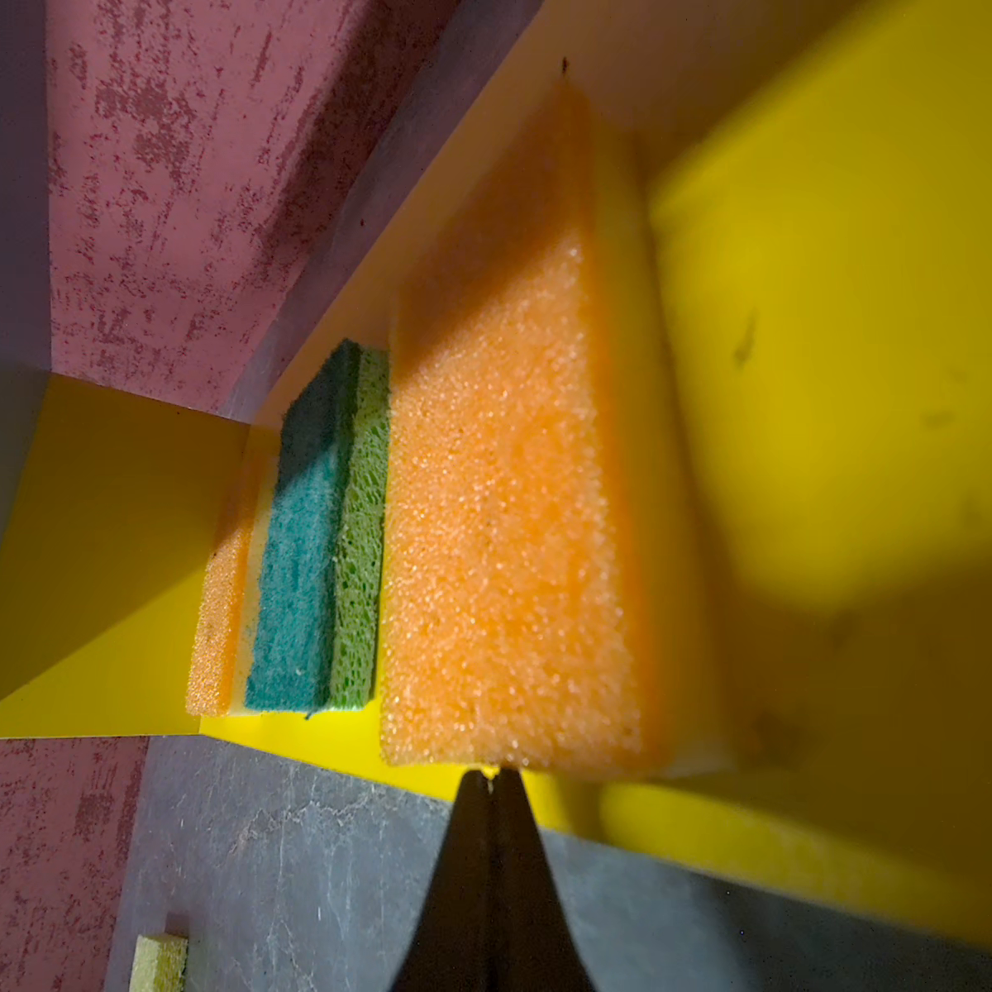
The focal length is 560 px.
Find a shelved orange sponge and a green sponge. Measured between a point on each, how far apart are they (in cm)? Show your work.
Shelved orange sponge: pixel (544, 604), depth ≈ 8.5 cm
Green sponge: pixel (368, 460), depth ≈ 18.5 cm
Difference across the image ≈ 5.3 cm
Depth difference = 18.5 - 8.5 = 10.0 cm
Straight-line distance = √(difference across the image² + depth difference²) = √(5.3² + 10.0²) = 11.3 cm
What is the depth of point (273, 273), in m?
0.48
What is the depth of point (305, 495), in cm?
19.5
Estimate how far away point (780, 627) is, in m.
0.07
